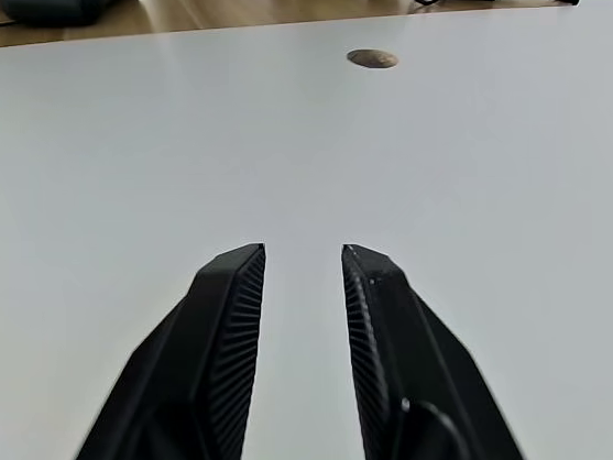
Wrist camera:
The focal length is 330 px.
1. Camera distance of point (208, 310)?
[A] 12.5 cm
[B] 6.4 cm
[B]
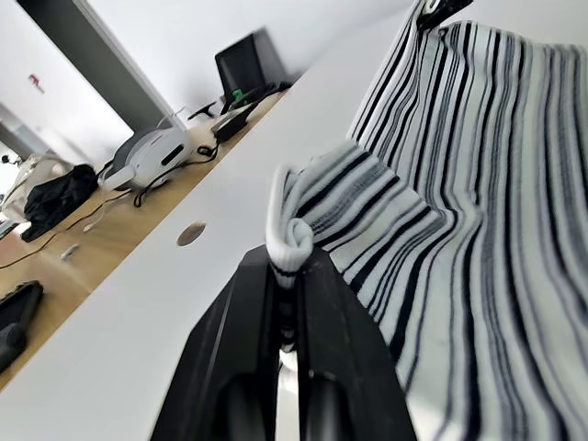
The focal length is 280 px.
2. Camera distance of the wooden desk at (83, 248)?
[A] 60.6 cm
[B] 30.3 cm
[A]
